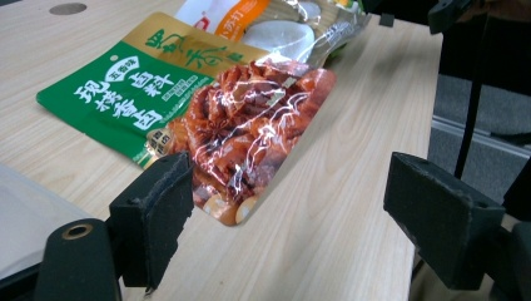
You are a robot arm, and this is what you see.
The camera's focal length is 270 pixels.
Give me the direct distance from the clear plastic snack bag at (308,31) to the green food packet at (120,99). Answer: 19.3cm
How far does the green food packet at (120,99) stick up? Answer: It stands 3.3cm high.
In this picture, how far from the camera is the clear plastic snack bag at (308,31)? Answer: Its depth is about 27.4cm.
